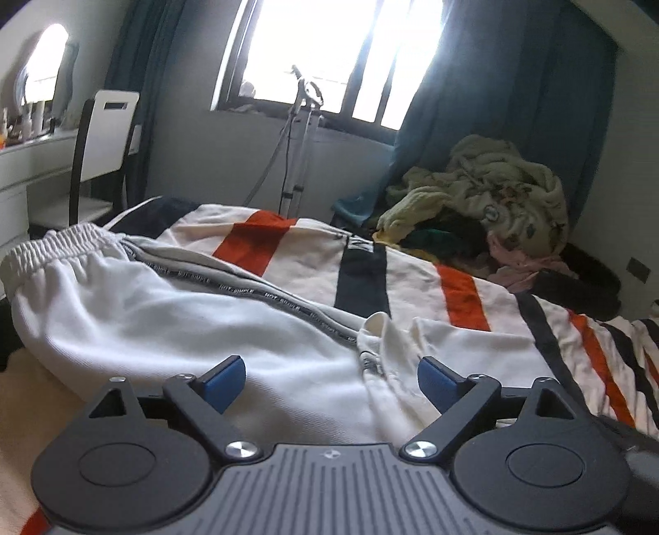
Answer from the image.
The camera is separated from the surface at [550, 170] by 1.2 m.
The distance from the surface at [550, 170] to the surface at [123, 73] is 2.6 m.
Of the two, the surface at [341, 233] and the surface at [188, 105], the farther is the surface at [188, 105].
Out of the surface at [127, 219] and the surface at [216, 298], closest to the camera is the surface at [216, 298].
